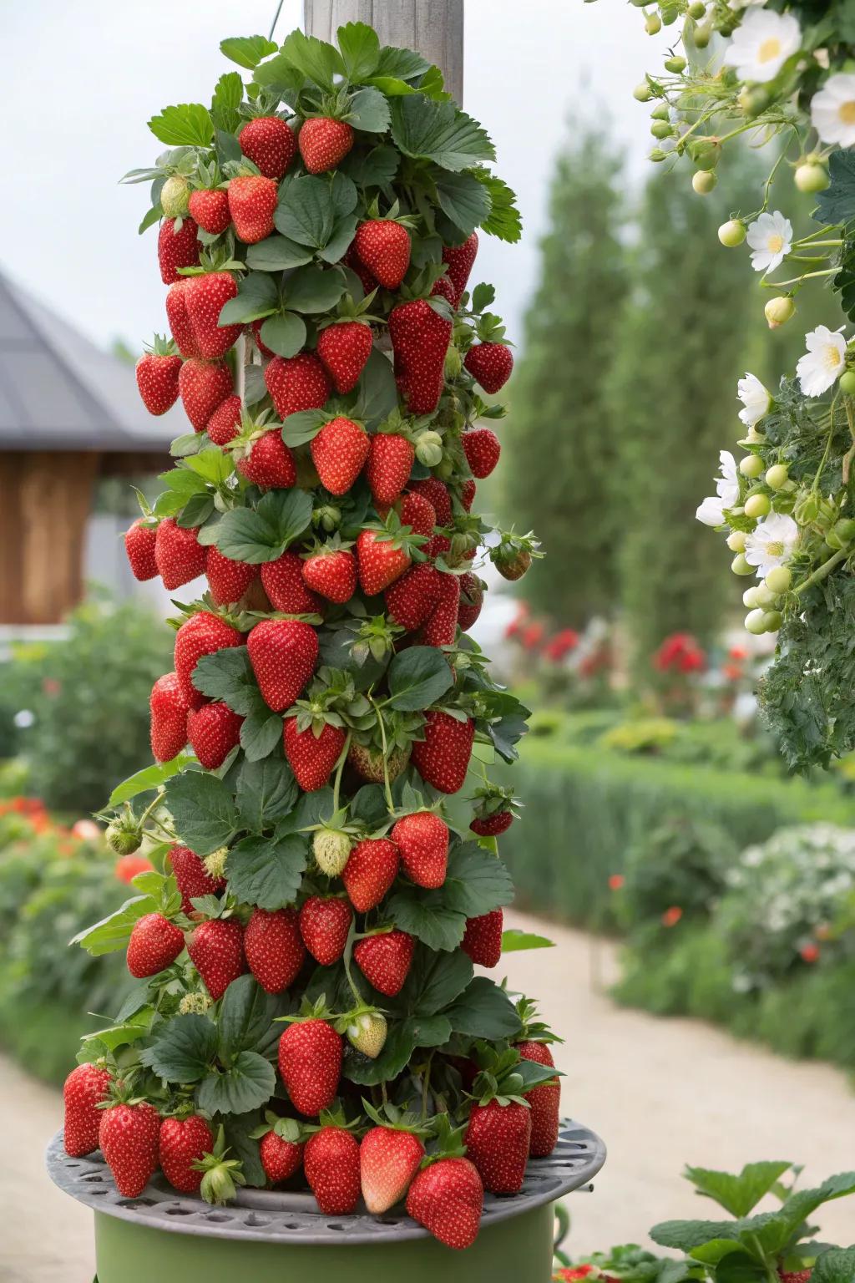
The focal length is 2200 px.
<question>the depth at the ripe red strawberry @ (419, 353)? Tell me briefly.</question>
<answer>About 1139mm from the camera.</answer>
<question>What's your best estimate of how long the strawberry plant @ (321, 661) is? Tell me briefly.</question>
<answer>My estimate is 607mm.</answer>
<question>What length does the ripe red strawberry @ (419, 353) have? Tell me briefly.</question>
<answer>Maybe 59mm.</answer>
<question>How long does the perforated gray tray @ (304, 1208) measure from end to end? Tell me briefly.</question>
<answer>around 269mm</answer>
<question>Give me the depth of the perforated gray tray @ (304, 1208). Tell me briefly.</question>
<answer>Maybe 1113mm.</answer>
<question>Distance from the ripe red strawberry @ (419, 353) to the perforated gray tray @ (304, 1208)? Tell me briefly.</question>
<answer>About 440mm apart.</answer>
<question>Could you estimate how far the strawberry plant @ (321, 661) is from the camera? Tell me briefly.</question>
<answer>The camera is 1139mm from the strawberry plant @ (321, 661).</answer>
